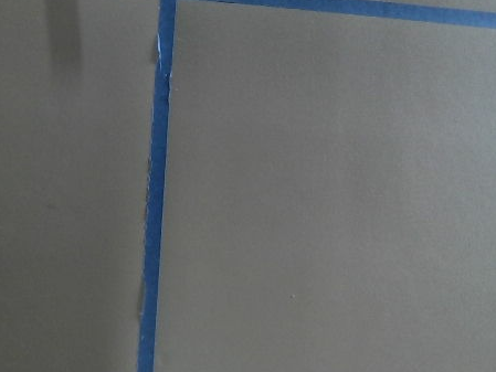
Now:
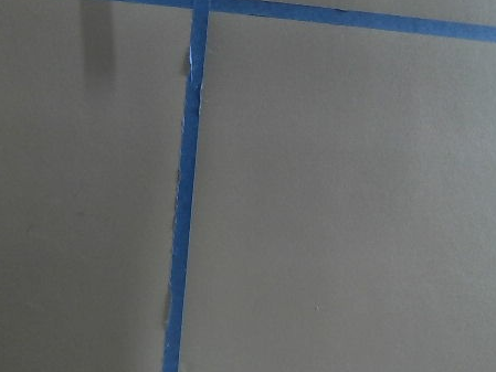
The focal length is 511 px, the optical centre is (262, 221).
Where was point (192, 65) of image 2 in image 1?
[161, 53]
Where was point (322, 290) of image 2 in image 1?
[297, 278]
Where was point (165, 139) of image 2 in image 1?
[134, 129]
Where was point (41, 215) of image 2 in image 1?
[10, 209]
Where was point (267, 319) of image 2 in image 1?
[243, 308]
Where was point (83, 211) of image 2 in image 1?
[53, 203]
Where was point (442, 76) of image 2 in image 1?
[413, 60]
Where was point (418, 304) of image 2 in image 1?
[394, 289]
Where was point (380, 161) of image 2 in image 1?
[353, 147]
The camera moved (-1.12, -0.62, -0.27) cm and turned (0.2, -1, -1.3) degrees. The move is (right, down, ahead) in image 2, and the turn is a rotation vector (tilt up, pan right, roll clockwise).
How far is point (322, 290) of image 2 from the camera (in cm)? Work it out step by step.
Same point in image 1: (297, 278)
Lens distortion: small
Corrected for the turn = (297, 278) rotated by (-0.2, 1, 1.3) degrees = (305, 281)
Disparity in x = 305 - 322 = -17 px
Pixels from centre = 305 - 262 = 43 px
Depth = (focal length × move right - pixels from centre × move ahead) / disparity = (511 × (-1.12) - 43 × (-0.27)) / (-17) = (-572.32 - (-11.61)) / (-17) = -560.71 / (-17) = 33.0 cm
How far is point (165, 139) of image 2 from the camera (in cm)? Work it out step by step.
Same point in image 1: (134, 129)
Lens distortion: small
Corrected for the turn = (134, 129) rotated by (-0.2, 1, 1.3) degrees = (146, 128)
Disparity in x = 146 - 165 = -19 px
Pixels from centre = 146 - 262 = -116 px
Depth = (focal length × move right - pixels from centre × move ahead) / disparity = (511 × (-1.12) - (-116) × (-0.27)) / (-19) = (-572.32 - 31.32) / (-19) = -603.64 / (-19) = 31.8 cm
